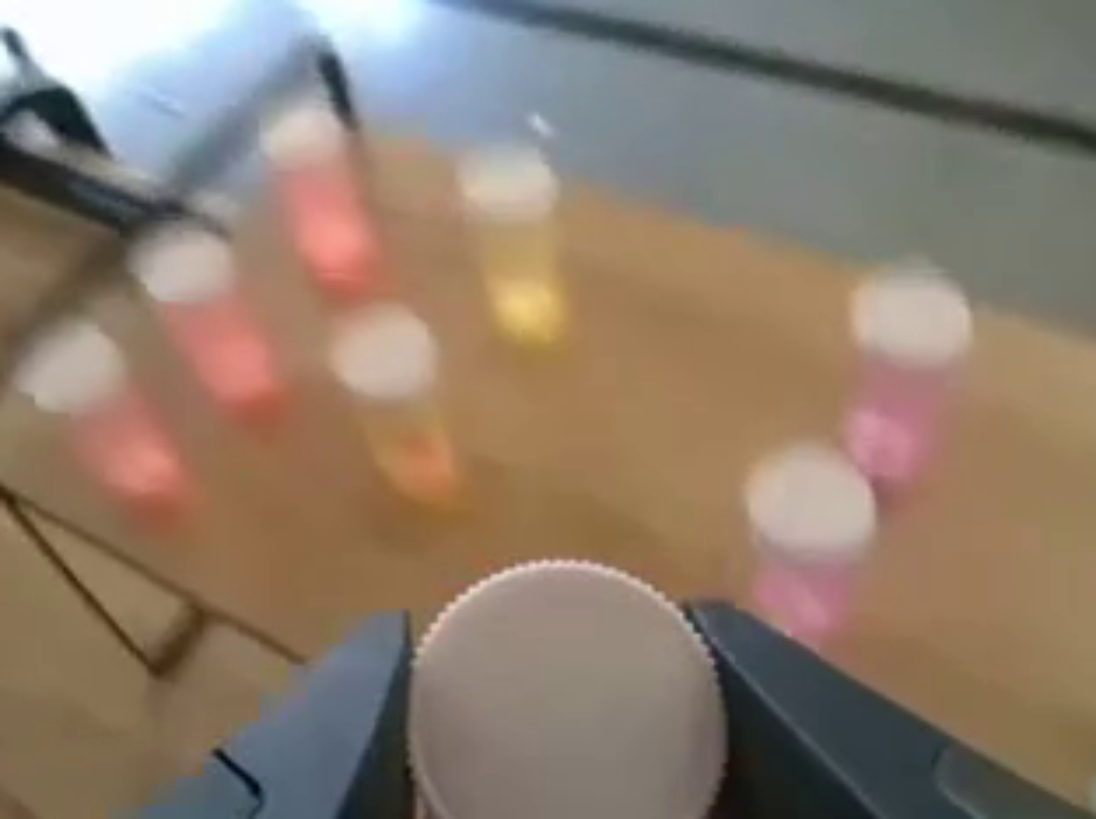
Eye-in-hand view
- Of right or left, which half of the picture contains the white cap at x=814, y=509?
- right
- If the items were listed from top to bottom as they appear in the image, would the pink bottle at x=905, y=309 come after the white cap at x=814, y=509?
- no
